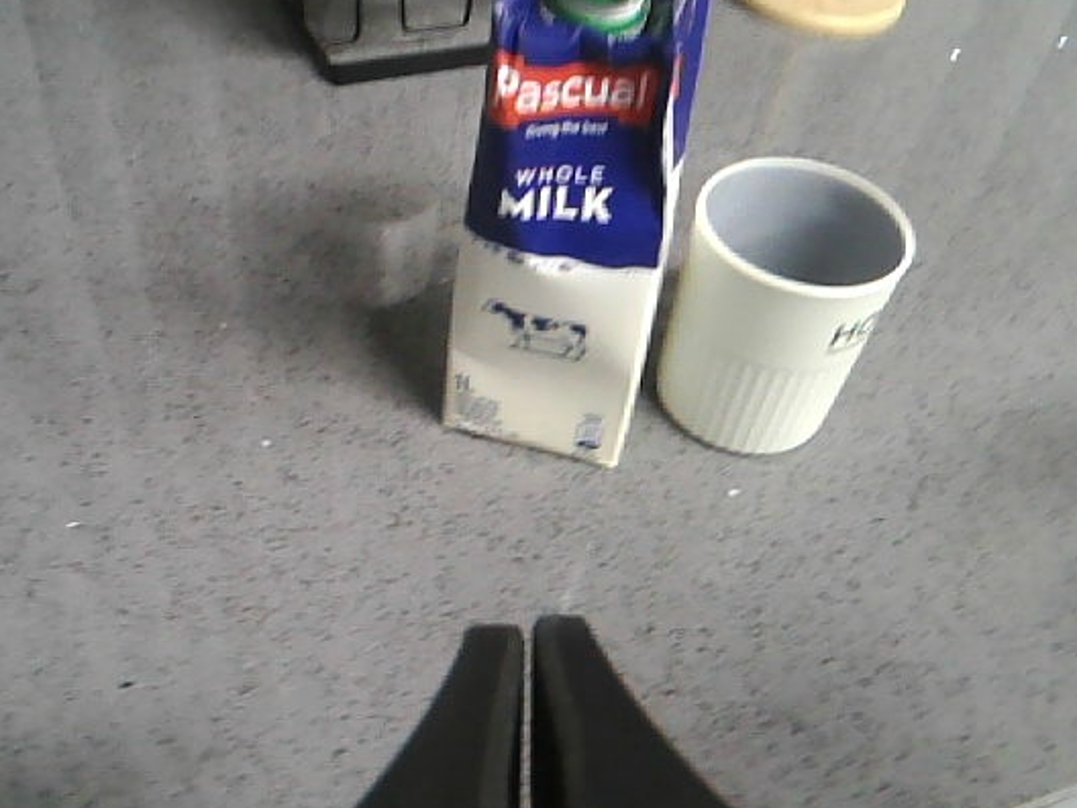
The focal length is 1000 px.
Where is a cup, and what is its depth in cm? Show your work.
Pixel: (800, 243)
Endpoints: (752, 451), (821, 163)
Apparent span = √((821 - 752)² + (451 - 163)²) = 296 px
True span ≈ 11.9 cm
Depth = focal length × true span / apparent span = 1000 × 11.9 / 296 = 40.2 cm
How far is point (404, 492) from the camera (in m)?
0.394
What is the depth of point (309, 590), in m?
0.361
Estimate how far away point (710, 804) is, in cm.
7.6
